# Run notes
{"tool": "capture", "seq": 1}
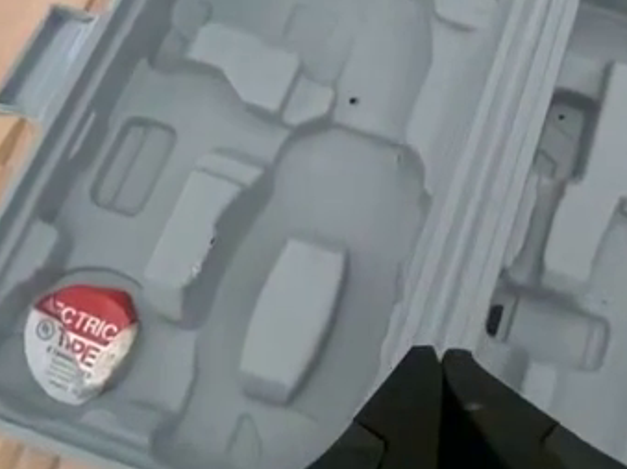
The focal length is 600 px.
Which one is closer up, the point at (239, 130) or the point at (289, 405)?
the point at (289, 405)
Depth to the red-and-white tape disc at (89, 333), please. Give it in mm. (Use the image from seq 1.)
183 millimeters
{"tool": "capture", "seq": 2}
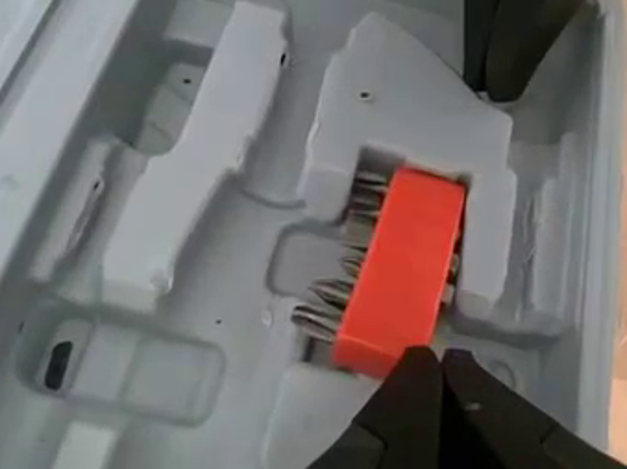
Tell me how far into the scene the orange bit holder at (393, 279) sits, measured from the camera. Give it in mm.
114 millimeters
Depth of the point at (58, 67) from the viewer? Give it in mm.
135 millimeters
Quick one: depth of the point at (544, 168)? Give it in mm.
137 millimeters
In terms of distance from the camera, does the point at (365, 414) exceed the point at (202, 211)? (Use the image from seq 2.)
no
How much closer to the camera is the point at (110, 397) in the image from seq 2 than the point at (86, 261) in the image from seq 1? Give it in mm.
79 millimeters
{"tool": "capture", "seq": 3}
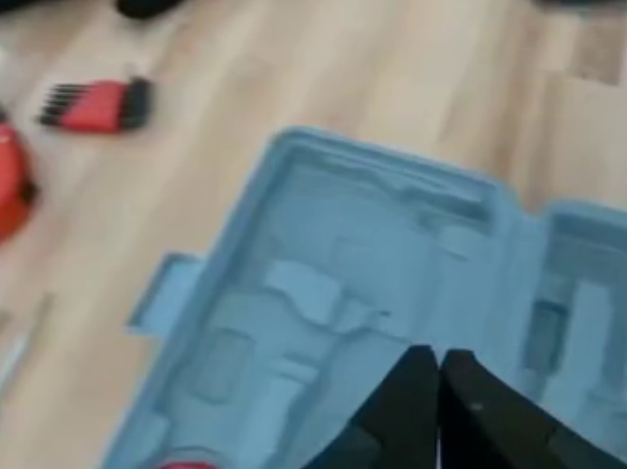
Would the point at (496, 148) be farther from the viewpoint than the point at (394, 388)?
yes
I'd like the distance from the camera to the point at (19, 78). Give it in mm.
377 millimeters
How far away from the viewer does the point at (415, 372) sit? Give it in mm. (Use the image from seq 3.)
89 millimeters
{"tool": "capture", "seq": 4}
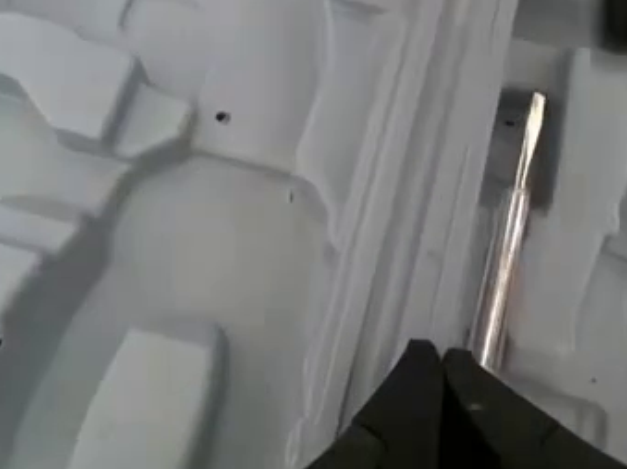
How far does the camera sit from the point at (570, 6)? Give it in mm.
160 millimeters
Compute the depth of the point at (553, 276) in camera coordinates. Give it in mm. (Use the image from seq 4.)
128 millimeters
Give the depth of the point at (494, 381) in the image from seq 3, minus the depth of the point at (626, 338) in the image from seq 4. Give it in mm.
-44 millimeters
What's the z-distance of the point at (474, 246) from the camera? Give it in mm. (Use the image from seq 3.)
264 millimeters
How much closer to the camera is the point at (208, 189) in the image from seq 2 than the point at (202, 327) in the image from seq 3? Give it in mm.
137 millimeters
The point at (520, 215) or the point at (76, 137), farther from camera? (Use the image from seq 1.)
the point at (76, 137)
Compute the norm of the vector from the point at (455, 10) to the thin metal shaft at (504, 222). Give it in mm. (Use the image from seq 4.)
47 millimeters
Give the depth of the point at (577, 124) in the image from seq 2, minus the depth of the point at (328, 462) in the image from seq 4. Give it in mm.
77 millimeters
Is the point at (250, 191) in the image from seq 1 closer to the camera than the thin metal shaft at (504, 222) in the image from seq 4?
no
